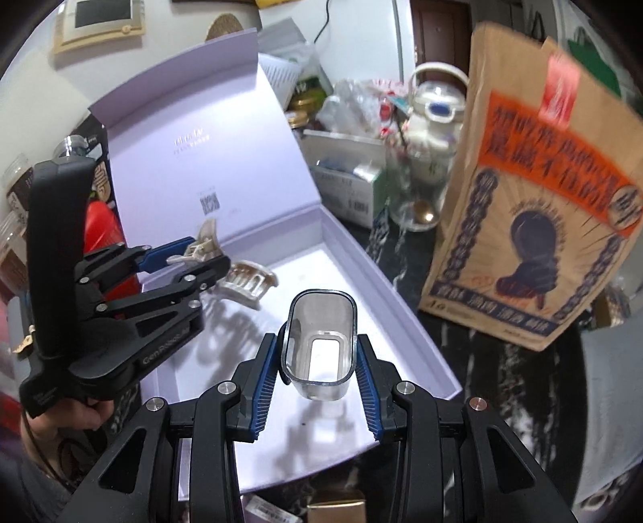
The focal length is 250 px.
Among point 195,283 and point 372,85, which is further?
point 372,85

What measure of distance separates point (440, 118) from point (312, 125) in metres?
0.20

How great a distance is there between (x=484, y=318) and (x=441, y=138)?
0.23 meters

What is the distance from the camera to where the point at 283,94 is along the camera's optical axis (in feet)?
1.12

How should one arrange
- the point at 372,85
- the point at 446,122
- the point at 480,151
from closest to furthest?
1. the point at 480,151
2. the point at 446,122
3. the point at 372,85

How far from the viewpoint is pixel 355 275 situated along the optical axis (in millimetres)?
241

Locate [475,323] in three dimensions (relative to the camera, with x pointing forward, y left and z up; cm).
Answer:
(19.5, -14.9, -4.6)

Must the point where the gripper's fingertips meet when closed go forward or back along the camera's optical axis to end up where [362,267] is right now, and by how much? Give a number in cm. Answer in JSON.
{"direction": "forward", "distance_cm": 8.8}

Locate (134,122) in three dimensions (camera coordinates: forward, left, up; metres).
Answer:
(0.203, 0.229, 0.192)

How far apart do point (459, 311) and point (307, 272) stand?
16.4 centimetres

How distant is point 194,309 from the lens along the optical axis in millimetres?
123

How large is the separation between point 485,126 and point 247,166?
0.22m

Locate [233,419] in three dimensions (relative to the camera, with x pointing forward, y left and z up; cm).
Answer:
(6.8, 2.7, -4.7)

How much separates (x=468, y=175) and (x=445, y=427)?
0.425 ft

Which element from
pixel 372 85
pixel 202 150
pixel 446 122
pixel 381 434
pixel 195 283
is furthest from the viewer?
pixel 372 85

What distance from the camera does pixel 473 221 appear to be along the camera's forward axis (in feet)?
0.45

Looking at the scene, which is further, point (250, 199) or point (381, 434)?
point (250, 199)

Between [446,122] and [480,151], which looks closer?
[480,151]

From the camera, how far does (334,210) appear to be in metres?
0.33

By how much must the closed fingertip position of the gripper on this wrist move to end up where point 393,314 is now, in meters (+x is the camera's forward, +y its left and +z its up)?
(0.063, -0.061, 0.004)

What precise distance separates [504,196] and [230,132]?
265 millimetres

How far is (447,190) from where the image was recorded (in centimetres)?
19.5

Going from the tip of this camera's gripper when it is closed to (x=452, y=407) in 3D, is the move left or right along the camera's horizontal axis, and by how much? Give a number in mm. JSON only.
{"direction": "right", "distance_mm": 48}

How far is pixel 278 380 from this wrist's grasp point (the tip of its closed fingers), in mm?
99

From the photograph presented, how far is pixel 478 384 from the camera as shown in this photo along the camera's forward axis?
171 millimetres

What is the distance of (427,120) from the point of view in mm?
265

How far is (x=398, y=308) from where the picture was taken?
0.594 ft
